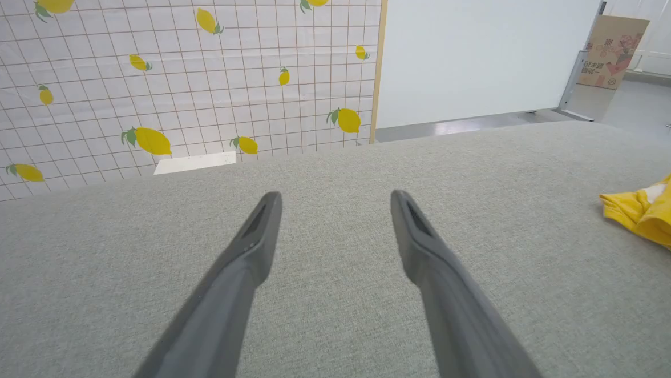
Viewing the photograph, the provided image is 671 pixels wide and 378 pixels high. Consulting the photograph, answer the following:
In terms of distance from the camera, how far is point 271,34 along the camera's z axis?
71.1cm

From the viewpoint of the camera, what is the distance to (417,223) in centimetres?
9.2

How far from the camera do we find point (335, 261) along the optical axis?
0.712 ft

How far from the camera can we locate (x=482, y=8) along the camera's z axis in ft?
3.347

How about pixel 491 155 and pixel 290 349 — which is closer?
pixel 290 349

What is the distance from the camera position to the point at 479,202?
0.285m

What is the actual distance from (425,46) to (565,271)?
1.016 m

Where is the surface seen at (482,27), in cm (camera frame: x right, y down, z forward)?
(57.1, -62.7, 106.3)

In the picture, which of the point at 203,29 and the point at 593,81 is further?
the point at 593,81

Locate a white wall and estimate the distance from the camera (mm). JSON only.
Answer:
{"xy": [485, 48], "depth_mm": 1118}

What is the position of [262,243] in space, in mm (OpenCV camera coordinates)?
(-22, 16, 84)

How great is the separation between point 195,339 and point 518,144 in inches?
19.28

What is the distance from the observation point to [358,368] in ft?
0.520

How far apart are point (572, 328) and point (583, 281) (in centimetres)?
5.0

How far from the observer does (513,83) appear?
4.179 ft

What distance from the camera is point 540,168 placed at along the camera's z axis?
352 millimetres

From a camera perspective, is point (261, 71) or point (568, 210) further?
point (261, 71)

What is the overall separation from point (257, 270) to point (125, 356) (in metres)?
0.148

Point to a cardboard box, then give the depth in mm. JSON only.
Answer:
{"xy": [610, 50], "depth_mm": 2031}

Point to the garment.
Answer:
(650,209)

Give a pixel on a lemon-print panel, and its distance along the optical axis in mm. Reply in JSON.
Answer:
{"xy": [160, 76], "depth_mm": 677}
